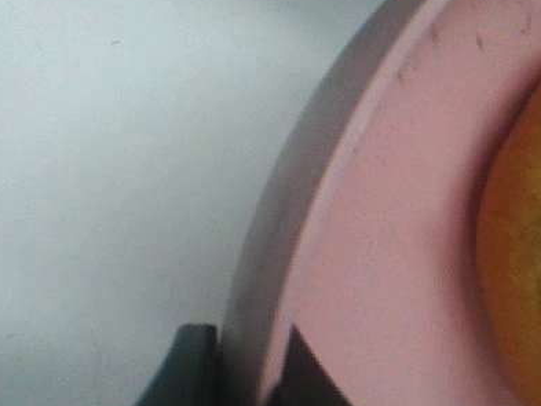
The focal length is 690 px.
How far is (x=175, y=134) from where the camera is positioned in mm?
242

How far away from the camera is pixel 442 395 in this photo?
147 millimetres

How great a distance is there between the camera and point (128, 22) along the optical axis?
22.7 centimetres

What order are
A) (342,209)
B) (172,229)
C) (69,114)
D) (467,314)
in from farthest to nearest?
(172,229)
(69,114)
(467,314)
(342,209)

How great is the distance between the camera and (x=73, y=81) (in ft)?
0.720

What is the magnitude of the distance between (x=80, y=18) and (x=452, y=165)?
13.4 cm

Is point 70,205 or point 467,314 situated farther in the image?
point 70,205

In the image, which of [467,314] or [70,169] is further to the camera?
[70,169]

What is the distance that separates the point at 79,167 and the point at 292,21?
0.328 feet

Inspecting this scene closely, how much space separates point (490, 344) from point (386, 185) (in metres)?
0.047

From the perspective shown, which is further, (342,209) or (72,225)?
(72,225)

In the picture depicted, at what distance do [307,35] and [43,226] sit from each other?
12.4 cm

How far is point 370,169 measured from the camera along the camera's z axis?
0.430 ft

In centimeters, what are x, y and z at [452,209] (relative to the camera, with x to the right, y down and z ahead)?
(3.7, 0.1, 14.3)

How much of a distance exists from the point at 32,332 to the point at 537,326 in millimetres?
158

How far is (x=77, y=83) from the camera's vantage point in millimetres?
220

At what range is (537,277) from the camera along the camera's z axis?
130 mm

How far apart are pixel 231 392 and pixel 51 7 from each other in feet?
0.522

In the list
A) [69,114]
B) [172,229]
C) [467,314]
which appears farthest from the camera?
[172,229]

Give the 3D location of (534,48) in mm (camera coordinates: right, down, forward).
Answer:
(54, -32, 145)

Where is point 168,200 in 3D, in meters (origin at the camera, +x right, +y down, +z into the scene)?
(-0.037, -0.001, 0.245)

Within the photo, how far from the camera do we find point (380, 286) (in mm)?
135

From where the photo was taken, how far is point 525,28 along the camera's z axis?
0.143m
